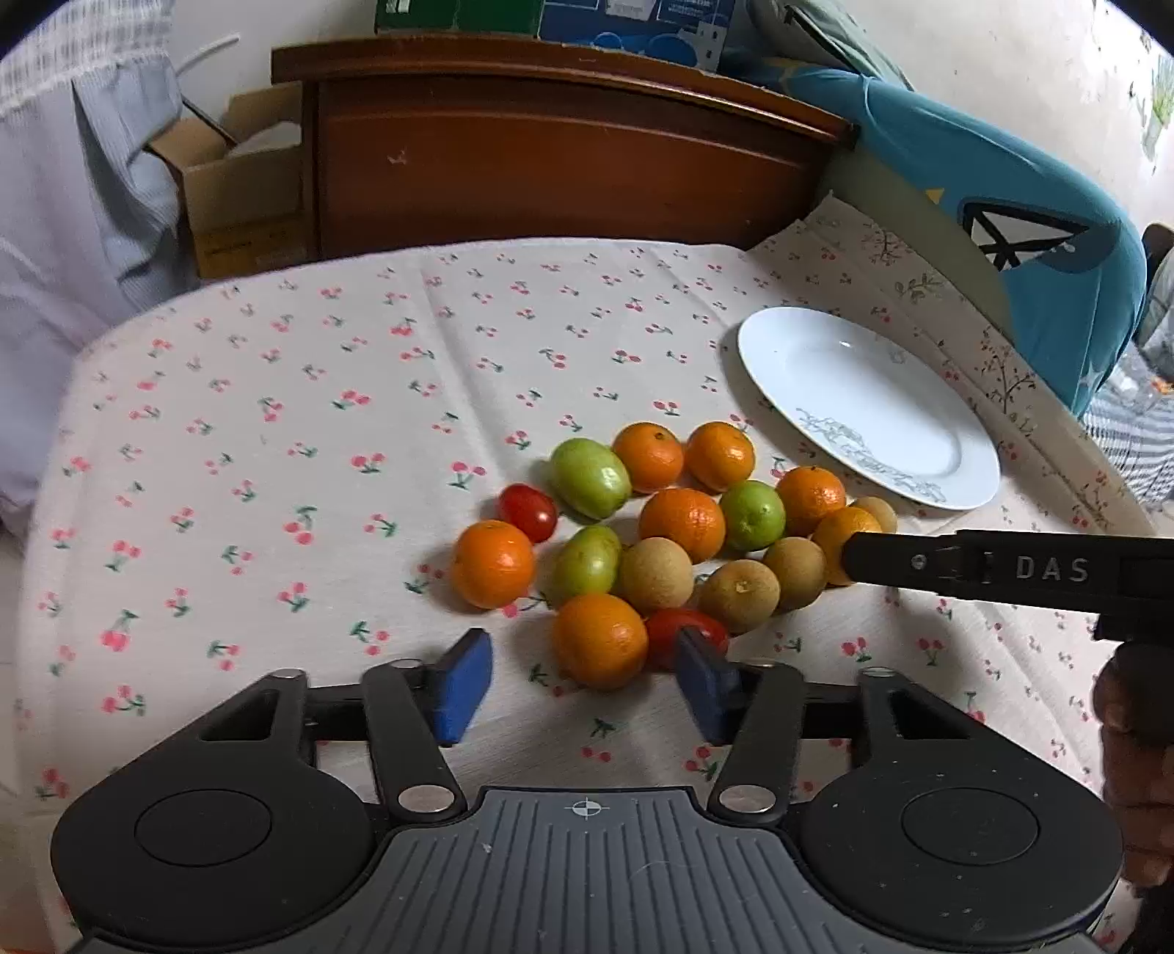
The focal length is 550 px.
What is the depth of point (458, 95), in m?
0.298
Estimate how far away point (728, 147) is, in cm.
38.6
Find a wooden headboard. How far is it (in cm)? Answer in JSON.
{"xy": [430, 137], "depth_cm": 31.8}
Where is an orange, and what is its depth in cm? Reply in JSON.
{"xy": [601, 637], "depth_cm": 16.0}
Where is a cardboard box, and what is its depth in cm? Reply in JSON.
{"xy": [242, 203], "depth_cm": 38.8}
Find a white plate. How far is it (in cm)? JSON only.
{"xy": [858, 395], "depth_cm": 33.1}
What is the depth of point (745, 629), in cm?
18.7
